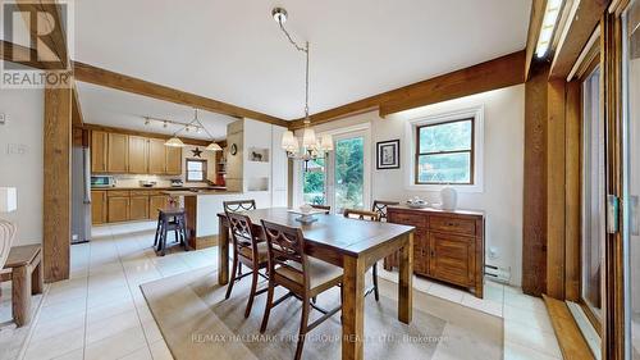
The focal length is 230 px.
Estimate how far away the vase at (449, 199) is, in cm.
268.6
